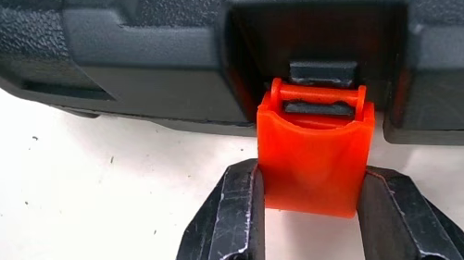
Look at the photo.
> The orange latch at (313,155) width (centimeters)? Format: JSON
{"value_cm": 2.6}
